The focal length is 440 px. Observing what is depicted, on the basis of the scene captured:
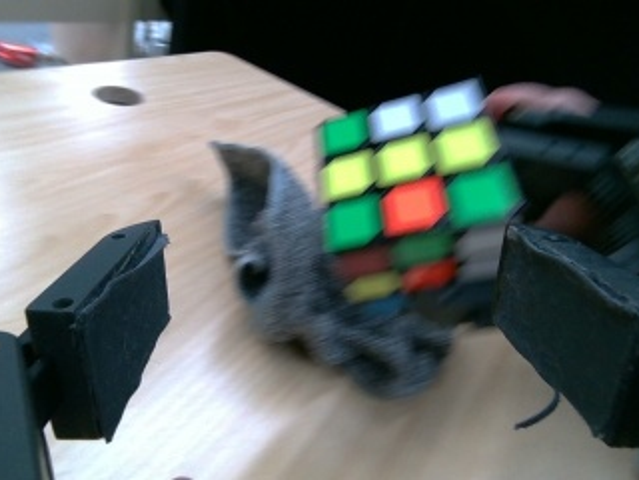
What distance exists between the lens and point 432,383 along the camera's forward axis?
0.265 m

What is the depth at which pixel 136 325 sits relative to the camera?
0.083 m

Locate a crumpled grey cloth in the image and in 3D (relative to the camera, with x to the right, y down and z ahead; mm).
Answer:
[304, 275], at (-8, 18, 220)

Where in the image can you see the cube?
(412, 185)

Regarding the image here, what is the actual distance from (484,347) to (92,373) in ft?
0.938

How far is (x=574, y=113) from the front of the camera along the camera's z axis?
20.5 centimetres

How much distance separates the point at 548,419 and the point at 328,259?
17.0 centimetres

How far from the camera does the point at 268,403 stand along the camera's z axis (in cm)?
22.0

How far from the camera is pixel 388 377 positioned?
0.252m

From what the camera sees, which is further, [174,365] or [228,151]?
[228,151]

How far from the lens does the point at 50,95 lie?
1.309 feet

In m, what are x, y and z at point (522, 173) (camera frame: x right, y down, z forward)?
(0.092, -0.030, 0.204)

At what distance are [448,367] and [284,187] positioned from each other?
0.508 ft

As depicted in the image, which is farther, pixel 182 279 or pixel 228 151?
pixel 228 151

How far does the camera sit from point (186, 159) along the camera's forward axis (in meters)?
0.381

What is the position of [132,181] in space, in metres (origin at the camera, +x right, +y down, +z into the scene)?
(-0.148, -0.047, 0.332)

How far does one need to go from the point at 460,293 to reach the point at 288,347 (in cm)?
11.3

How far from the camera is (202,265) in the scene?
28.3cm

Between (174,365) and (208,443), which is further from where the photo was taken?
(174,365)
